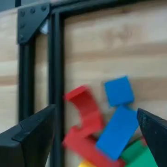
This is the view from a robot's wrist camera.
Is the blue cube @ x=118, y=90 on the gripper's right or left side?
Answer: Right
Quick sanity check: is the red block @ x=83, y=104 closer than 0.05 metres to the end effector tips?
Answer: No
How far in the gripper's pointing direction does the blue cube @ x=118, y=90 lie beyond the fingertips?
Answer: Roughly 0.077 metres
